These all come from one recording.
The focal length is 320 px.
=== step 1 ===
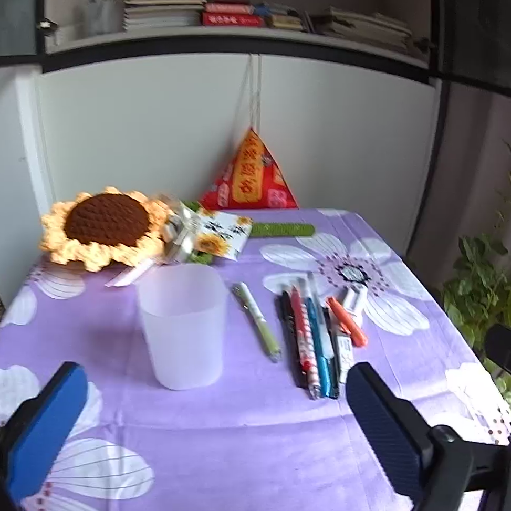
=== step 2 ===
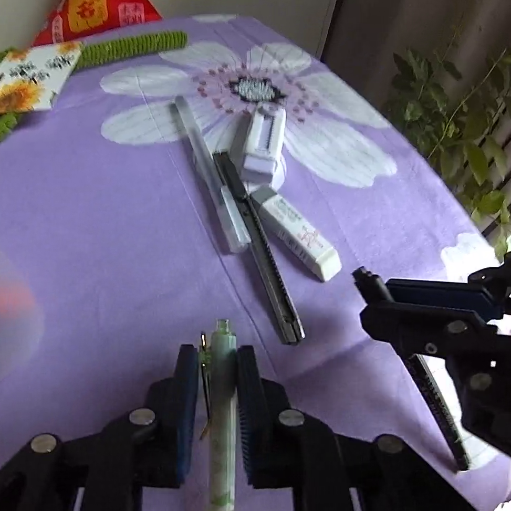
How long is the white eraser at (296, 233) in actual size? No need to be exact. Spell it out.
Seven centimetres
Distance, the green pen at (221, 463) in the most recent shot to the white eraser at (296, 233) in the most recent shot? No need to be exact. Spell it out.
Twelve centimetres
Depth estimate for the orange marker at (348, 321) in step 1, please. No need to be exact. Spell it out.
Thirty-three centimetres
